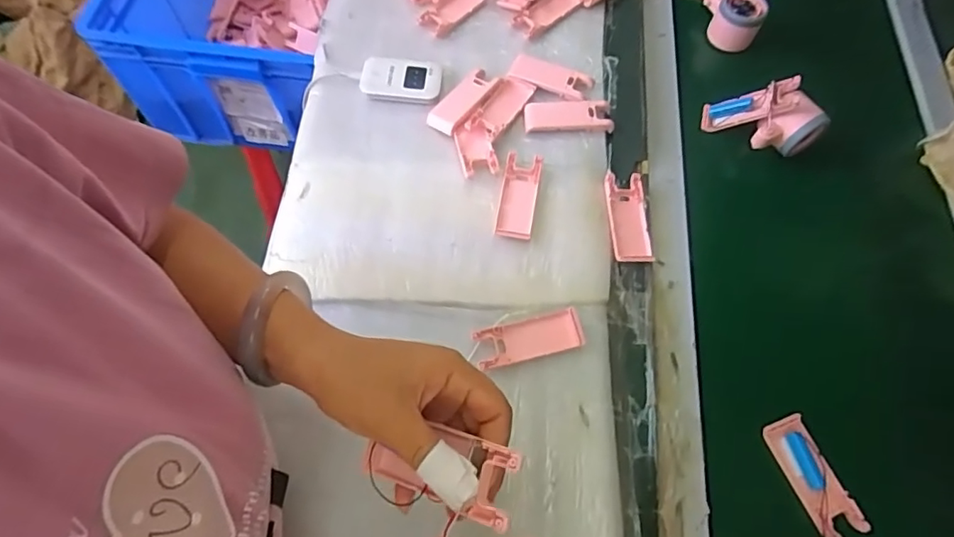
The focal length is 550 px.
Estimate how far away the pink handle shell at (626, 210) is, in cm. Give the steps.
Edges: (609, 169), (624, 262)
Physical span ≈ 10.0 cm
Span in the image = √((624 − 609)² + (262 − 169)²) = 94 px
Distance = focal length × physical span ÷ span in the image = 550 × 10.0 ÷ 94 = 58.5 cm
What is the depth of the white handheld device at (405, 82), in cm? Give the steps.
Edges: (360, 76), (441, 84)
Physical span ≈ 9.8 cm
Span in the image = √((441 − 360)² + (84 − 76)²) = 81 px
Distance = focal length × physical span ÷ span in the image = 550 × 9.8 ÷ 81 = 66.5 cm
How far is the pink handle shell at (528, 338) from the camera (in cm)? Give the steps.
Edges: (477, 364), (583, 337)
Physical span ≈ 10.7 cm
Span in the image = √((583 − 477)² + (364 − 337)²) = 109 px
Distance = focal length × physical span ÷ span in the image = 550 × 10.7 ÷ 109 = 54.0 cm
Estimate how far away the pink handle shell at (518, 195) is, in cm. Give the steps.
Edges: (536, 155), (522, 239)
Physical span ≈ 9.2 cm
Span in the image = √((536 − 522)² + (239 − 155)²) = 85 px
Distance = focal length × physical span ÷ span in the image = 550 × 9.2 ÷ 85 = 59.5 cm
